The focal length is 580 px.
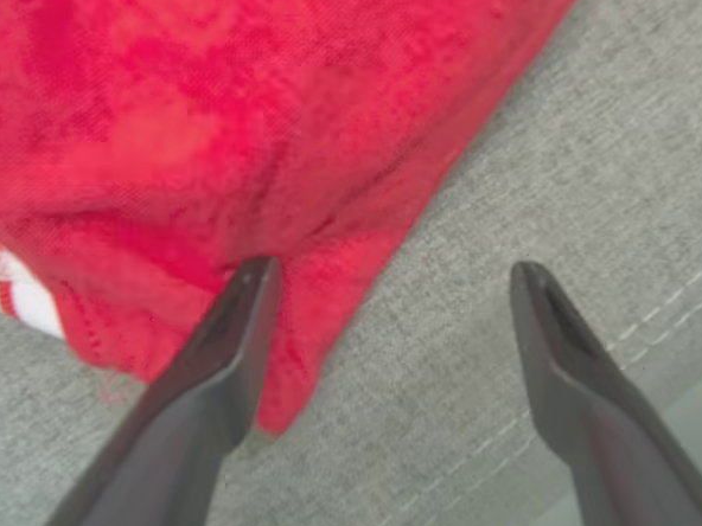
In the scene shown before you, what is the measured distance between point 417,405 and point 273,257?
4.5 cm

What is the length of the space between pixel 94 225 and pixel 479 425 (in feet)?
0.275

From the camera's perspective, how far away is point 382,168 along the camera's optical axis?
10.2 centimetres

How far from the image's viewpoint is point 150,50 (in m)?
0.084

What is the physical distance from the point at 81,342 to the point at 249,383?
33 millimetres

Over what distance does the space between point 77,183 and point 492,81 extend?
71 mm

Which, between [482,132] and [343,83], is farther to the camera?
[482,132]

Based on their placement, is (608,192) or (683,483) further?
(608,192)

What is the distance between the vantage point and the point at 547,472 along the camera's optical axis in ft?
0.421

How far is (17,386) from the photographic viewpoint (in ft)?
0.375

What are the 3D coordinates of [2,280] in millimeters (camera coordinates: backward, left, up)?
(-94, 56, -3)

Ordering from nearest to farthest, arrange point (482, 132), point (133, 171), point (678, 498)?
point (678, 498) → point (133, 171) → point (482, 132)

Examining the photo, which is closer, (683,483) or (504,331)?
(683,483)

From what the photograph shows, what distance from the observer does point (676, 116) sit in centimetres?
12.0

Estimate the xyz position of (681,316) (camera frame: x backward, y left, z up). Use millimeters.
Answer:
(-124, -73, -12)

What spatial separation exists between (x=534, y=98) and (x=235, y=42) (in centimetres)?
6.5

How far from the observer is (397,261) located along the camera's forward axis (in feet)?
0.385

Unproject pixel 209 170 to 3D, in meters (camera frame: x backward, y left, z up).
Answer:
(-0.087, 0.021, 0.014)

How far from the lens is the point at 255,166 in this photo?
8.9 cm

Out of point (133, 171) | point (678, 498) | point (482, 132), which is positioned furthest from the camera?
point (482, 132)

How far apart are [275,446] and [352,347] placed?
0.98 inches

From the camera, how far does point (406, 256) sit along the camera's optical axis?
117 millimetres

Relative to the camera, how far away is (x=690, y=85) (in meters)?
0.120
